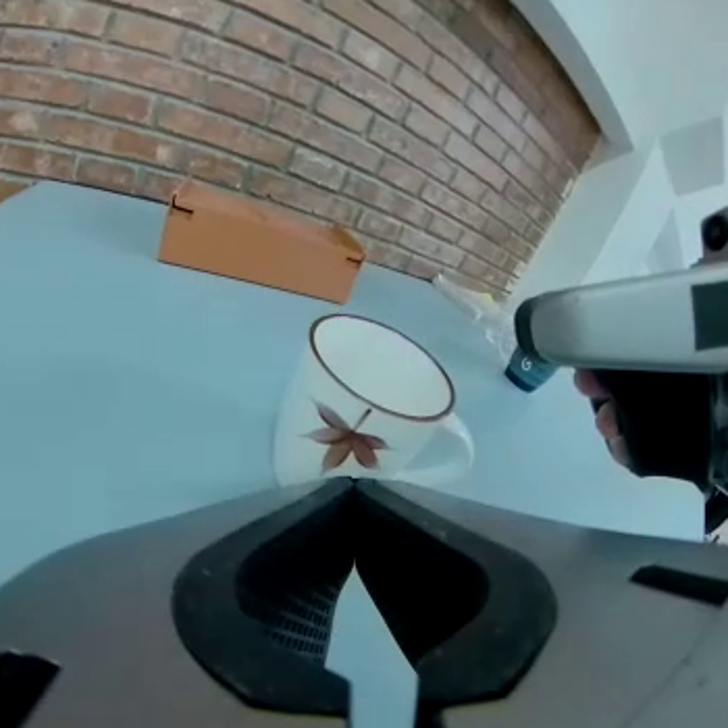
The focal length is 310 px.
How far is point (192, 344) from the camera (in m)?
0.235
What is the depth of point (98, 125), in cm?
36.5
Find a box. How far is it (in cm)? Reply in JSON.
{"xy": [258, 242], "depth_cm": 33.9}
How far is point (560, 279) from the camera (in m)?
0.834
